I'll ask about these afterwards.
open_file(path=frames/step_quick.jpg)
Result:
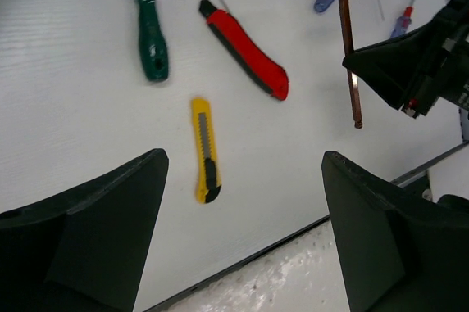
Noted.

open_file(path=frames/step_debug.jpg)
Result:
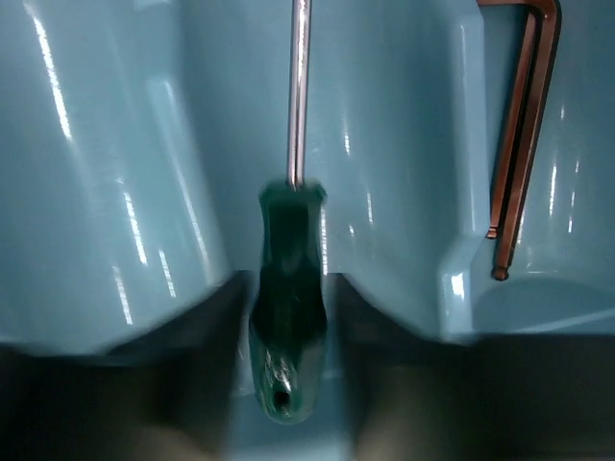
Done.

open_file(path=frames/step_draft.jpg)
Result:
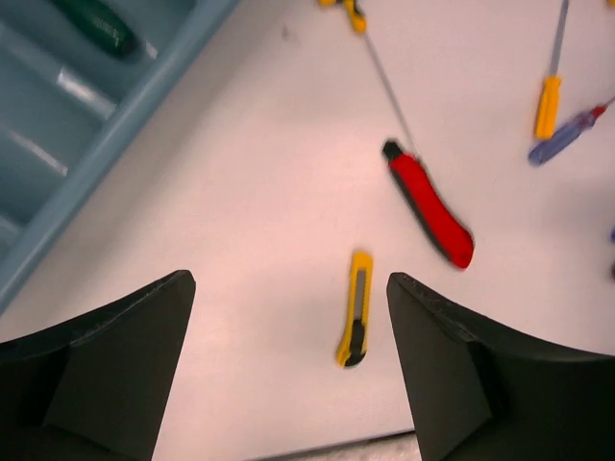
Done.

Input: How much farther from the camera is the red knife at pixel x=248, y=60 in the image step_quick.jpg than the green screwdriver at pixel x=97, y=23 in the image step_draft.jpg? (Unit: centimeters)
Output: 10.8
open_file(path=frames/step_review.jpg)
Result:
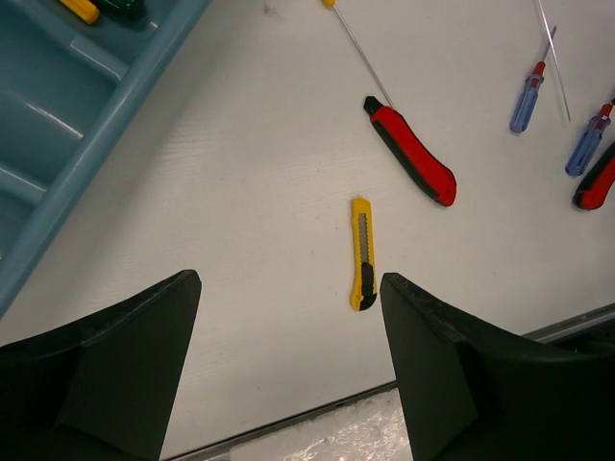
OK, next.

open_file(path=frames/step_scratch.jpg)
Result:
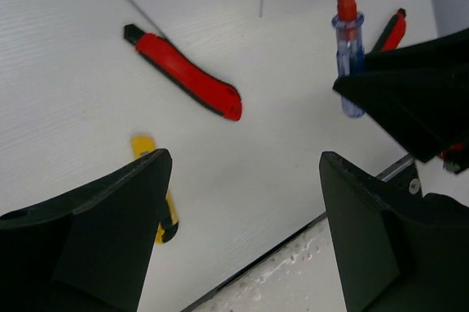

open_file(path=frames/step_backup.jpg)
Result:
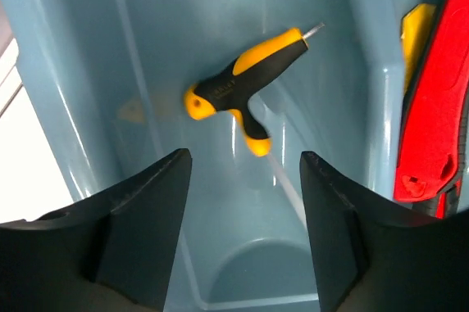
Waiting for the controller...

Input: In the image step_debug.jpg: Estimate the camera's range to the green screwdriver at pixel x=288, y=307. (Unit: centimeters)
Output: 11.9
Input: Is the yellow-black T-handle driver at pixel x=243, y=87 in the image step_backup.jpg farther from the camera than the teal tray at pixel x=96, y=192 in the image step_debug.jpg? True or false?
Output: False
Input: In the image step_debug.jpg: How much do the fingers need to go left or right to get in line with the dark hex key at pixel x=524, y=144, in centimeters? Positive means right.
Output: +13.2
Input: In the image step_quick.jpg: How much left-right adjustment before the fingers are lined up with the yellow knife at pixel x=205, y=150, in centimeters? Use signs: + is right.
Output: -5.7
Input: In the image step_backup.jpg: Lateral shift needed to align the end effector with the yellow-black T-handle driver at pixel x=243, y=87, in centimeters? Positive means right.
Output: -0.2
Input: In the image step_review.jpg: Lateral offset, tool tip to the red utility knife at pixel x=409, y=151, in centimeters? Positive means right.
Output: +12.5
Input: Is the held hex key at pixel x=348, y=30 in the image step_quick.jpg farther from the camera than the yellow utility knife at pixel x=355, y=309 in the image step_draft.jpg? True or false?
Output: False
